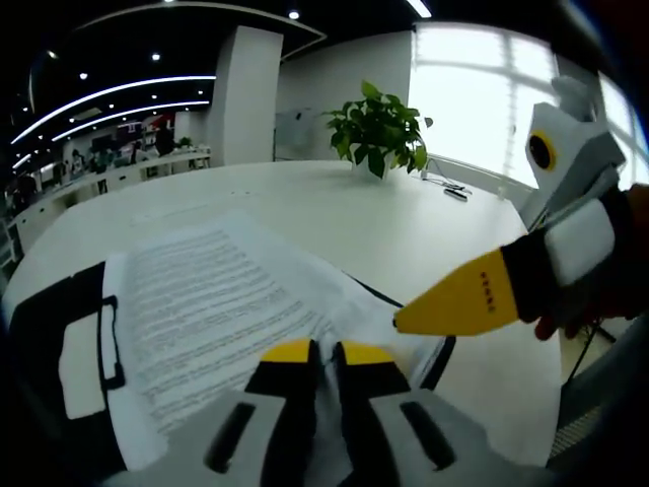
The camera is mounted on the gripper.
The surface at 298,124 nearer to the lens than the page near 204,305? no
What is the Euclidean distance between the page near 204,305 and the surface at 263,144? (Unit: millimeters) about 2981 mm
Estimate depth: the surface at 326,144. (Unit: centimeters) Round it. about 286 cm
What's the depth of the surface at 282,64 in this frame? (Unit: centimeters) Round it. about 305 cm
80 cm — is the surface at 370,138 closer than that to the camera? yes
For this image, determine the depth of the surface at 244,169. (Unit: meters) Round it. about 0.78 m
